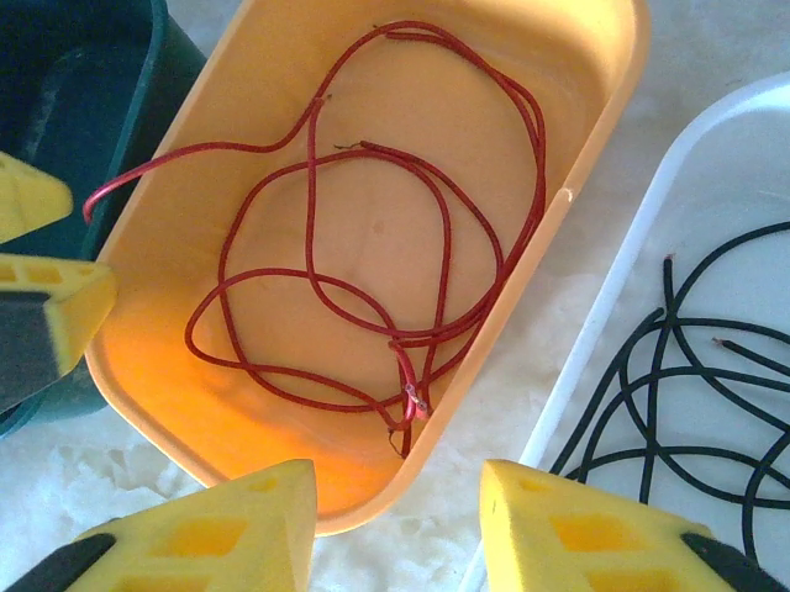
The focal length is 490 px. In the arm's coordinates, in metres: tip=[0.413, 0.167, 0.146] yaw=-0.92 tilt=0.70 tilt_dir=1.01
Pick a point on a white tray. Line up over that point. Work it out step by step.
White tray: pixel (720, 185)
Going straight down, the gripper lands at: (480, 435)
Gap right in the picture ~ 0.105 m
Gap up in the picture ~ 0.103 m
Picture right, in the arm's axes = (cos(yaw), sin(yaw)) = (cos(-0.92), sin(-0.92)) = (0.606, -0.796)
Picture up, in the arm's axes = (-sin(yaw), cos(yaw)) = (0.796, 0.606)
Move = gap right * picture right + gap up * picture up = 0.105 * (0.606, -0.796) + 0.103 * (0.796, 0.606) = (0.146, -0.021) m
Target = tip + move = (0.413, 0.167) + (0.146, -0.021) = (0.559, 0.146) m
Length of the move = sqrt(0.146**2 + (-0.021)**2) = 0.148 m
Lined up to begin with (within 0.02 m)? 0.148 >= 0.02, so no
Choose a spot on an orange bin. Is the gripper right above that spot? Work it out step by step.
Orange bin: pixel (412, 98)
Going straight down, the gripper lands at: (480, 435)
Gap right in the picture ~ -0.028 m
Gap up in the picture ~ 0.168 m
Picture right, in the arm's axes = (cos(yaw), sin(yaw)) = (cos(-0.92), sin(-0.92)) = (0.606, -0.796)
Picture up, in the arm's axes = (-sin(yaw), cos(yaw)) = (0.796, 0.606)
Move = gap right * picture right + gap up * picture up = -0.028 * (0.606, -0.796) + 0.168 * (0.796, 0.606) = (0.117, 0.124) m
Target = tip + move = (0.413, 0.167) + (0.117, 0.124) = (0.530, 0.291) m
Length of the move = sqrt(0.117**2 + 0.124**2) = 0.170 m
Lined up (within 0.02 m)? 0.170 >= 0.02, so no
